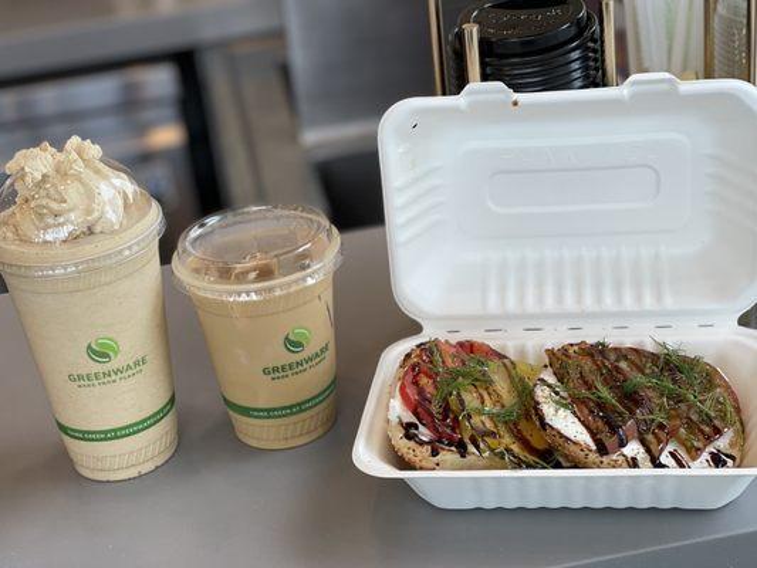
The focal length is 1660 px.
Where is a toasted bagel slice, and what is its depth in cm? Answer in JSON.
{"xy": [636, 408], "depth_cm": 90.4}
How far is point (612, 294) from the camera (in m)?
1.010
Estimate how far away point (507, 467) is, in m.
0.893
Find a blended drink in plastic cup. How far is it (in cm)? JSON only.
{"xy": [266, 318], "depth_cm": 93.6}
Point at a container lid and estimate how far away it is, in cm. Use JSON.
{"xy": [256, 252], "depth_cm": 95.8}
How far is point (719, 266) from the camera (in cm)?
100.6
